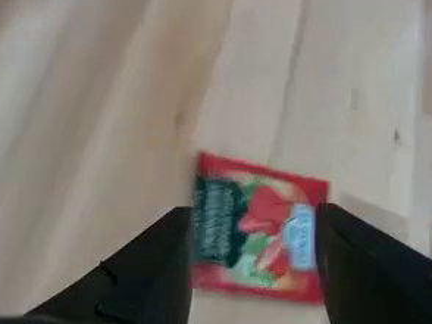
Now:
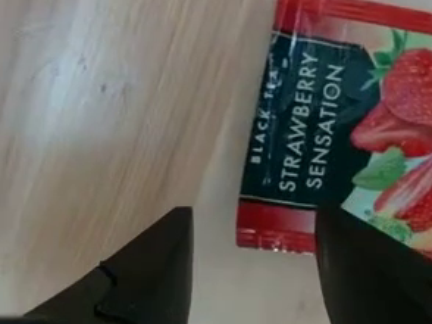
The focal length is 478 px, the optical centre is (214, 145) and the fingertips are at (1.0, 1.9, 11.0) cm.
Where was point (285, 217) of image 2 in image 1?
[212, 269]
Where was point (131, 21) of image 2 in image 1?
[120, 169]
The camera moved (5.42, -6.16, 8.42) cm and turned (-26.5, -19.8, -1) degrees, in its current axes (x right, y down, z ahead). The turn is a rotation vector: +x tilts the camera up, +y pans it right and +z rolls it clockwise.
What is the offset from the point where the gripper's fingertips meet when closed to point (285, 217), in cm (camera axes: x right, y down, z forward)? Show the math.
Match in image 1: (212, 269)
Lens distortion: small
With the camera's turn undone = (212, 269) rotated by (26.5, 19.8, 1) degrees = (386, 44)
Disparity in y = 44 - 217 = -173 px
Pixels from centre = 44 - 145 = -101 px
Depth = (focal length * move down - pixels from centre * move ahead) / disparity = (478 * (-6.16) - (-101) * 8.42) / (-173) = (-2944.48 - (-850.42)) / (-173) = -2094.06 / (-173) = 12.1 cm
Right of the camera = (x - centre x) * depth / focal length = (285 - 214) * 12.1 / 478 = 1.8 cm
Down from the camera = (y - centre y) * depth / focal length = (217 - 145) * 12.1 / 478 = 1.8 cm
From the fingertips = (right, down, depth) - fingertips = (1.8, 1.8, 12.1) - (1.0, 1.9, 11.0) = (0.8, -0.1, 1.1) cm
Between the fingers? maybe
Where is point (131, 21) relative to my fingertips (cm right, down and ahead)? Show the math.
Match in image 1: (120, 169)
Lens distortion: small
With the camera's turn undone = (120, 169) rotated by (26.5, 19.8, 1) degrees = (291, -66)
Disparity in x = 291 - 131 = 160 px
Pixels from centre = 291 - 214 = 77 px
Depth = (focal length * move right - pixels from centre * move ahead) / disparity = (478 * 5.42 - 77 * 8.42) / 160 = (2590.76 - 648.34) / 160 = 1942.42 / 160 = 12.1 cm
Right of the camera = (x - centre x) * depth / focal length = (131 - 214) * 12.1 / 478 = -2.1 cm
Down from the camera = (y - centre y) * depth / focal length = (21 - 145) * 12.1 / 478 = -3.1 cm
From the fingertips = (right, down, depth) - fingertips = (-2.1, -3.1, 12.1) - (1.0, 1.9, 11.0) = (-3.1, -5.0, 1.1) cm
Between the fingers? no
